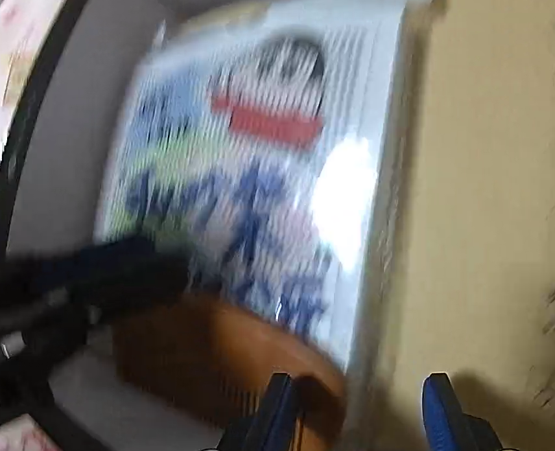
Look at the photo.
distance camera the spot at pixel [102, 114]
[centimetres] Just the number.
22.7
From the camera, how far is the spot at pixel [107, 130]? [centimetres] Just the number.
23.1
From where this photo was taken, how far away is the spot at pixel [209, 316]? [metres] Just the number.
0.152
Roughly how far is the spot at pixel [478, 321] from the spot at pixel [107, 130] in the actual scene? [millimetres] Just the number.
228
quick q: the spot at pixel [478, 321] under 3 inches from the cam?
no
